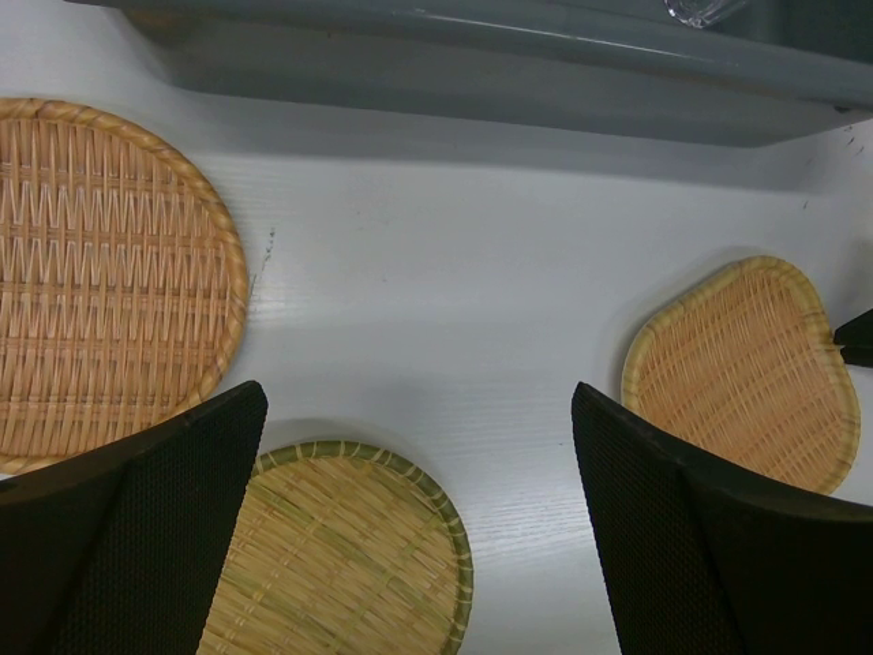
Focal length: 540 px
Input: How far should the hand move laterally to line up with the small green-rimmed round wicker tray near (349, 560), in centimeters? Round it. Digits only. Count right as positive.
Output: -4
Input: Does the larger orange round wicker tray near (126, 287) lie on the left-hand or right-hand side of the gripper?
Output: left
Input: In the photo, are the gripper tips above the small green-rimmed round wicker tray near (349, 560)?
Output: yes
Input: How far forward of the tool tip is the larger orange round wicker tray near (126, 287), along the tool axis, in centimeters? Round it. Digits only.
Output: 11
